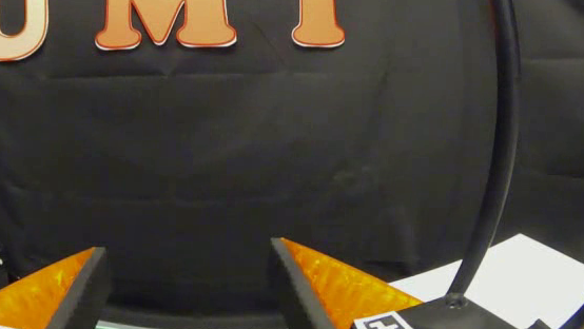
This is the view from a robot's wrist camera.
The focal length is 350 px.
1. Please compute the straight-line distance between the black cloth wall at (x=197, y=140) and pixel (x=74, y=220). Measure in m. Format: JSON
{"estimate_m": 0.49}
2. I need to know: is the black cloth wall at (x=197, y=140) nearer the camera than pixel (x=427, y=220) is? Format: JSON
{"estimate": true}
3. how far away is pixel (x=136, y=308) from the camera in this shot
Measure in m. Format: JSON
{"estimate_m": 1.01}
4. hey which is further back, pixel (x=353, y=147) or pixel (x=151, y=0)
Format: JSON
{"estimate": "pixel (x=353, y=147)"}
